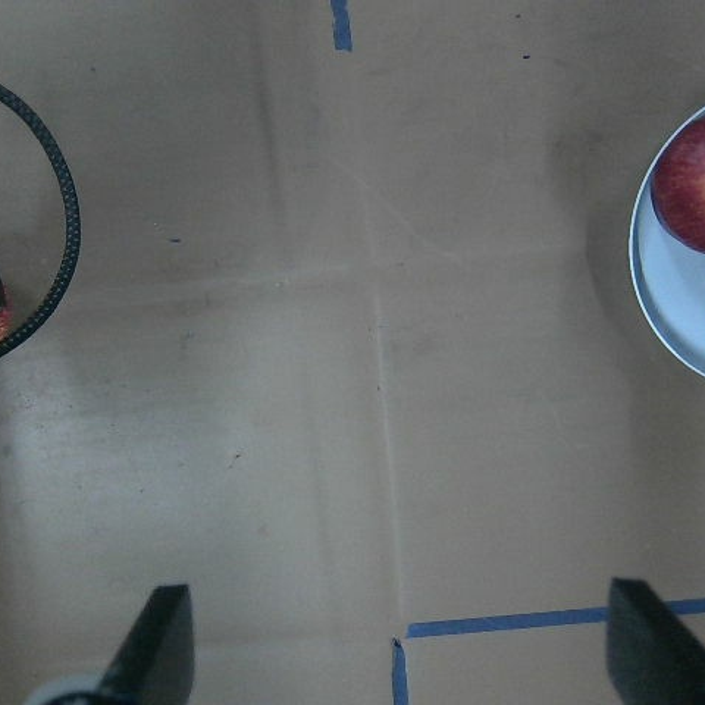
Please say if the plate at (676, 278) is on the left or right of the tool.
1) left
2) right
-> 2)
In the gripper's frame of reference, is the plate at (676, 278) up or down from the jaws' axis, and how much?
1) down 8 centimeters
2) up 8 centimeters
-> 2)
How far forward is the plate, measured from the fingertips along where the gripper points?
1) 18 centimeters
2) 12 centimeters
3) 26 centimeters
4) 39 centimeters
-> 3)
